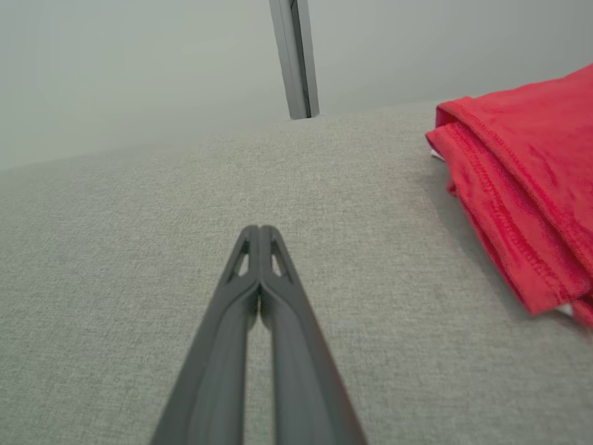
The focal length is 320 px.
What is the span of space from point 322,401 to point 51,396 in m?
0.177

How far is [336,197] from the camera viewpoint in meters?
0.236

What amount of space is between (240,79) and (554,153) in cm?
59.6

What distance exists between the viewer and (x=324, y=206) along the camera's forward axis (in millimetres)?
229

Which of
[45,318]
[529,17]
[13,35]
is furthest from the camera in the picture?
[13,35]

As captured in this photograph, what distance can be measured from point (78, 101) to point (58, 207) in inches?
22.22

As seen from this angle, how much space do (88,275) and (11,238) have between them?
137mm

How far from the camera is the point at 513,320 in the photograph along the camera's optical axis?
0.497 ft

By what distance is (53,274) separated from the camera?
218mm

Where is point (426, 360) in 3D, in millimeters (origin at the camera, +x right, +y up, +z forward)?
(56, -60, 143)

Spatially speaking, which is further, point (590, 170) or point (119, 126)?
point (119, 126)

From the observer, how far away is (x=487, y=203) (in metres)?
0.169

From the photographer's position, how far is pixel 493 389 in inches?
5.21

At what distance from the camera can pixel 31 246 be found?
250 millimetres

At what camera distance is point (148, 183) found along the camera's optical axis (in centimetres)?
30.4

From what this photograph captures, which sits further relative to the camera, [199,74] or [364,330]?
[199,74]

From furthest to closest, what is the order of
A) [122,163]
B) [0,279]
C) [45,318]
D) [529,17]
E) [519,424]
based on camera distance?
[529,17] → [122,163] → [0,279] → [45,318] → [519,424]

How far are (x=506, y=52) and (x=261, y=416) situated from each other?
2.280 feet

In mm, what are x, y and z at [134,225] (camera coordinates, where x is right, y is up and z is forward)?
(-133, -3, 247)

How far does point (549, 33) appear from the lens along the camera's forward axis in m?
0.548

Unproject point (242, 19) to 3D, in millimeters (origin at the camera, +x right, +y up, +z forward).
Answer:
(-99, 377, 571)

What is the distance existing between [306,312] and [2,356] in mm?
218

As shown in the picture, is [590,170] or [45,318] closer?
[590,170]
